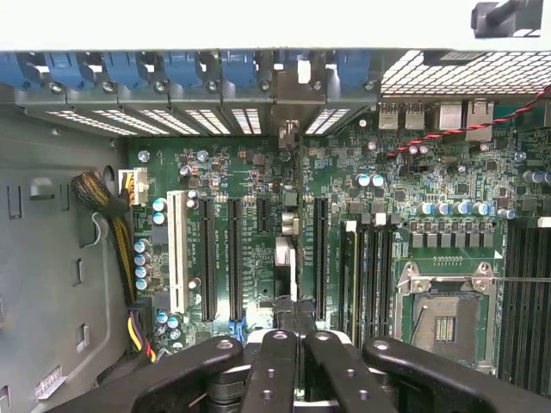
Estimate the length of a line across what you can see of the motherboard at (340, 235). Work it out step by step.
True size ~ 28.6 cm
Edge pixels: (132, 222), (521, 248)
Size in pixels = sqrt((521 - 132)**2 + (248 - 222)**2) = 390 px
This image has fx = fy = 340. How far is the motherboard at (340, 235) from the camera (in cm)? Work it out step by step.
Depth = focal length * true size / size in pixels = 340 * 28.6 / 390 = 24.9 cm
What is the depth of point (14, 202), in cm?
14.1
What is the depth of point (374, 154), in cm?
24.2
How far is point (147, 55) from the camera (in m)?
0.123
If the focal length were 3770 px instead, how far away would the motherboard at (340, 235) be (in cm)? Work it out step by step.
Depth = focal length * true size / size in pixels = 3770 * 28.6 / 390 = 276.5 cm
